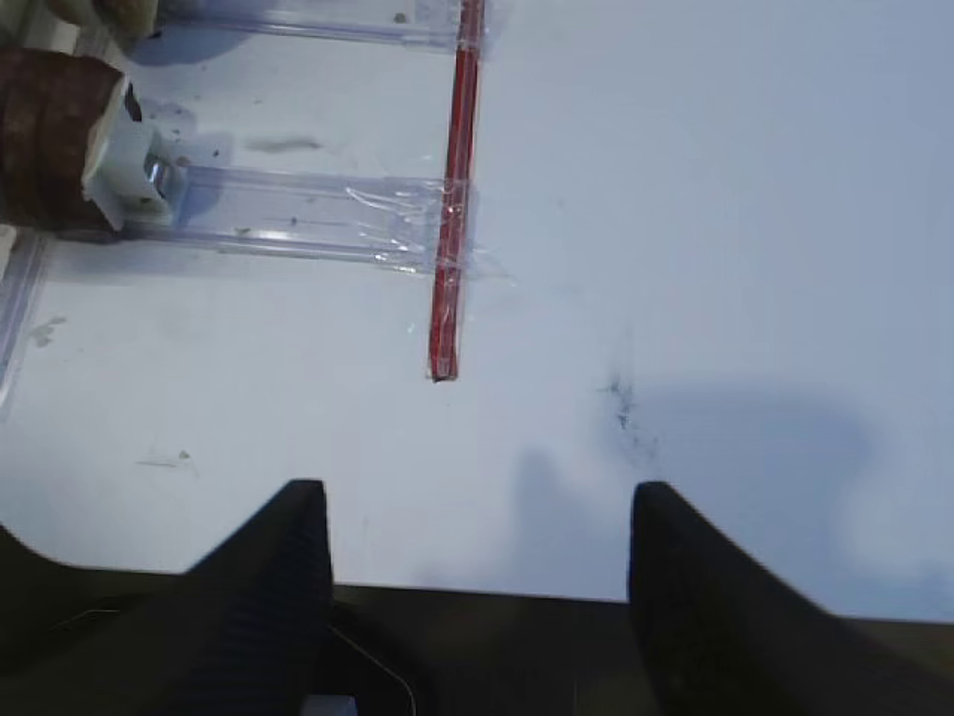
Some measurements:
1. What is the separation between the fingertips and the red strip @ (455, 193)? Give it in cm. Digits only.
21.3
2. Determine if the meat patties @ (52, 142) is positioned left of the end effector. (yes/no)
yes
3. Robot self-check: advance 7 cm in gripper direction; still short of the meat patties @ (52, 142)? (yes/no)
yes
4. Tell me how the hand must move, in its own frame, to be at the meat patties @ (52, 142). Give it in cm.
14.4 to the left, 4.4 up and 15.8 forward
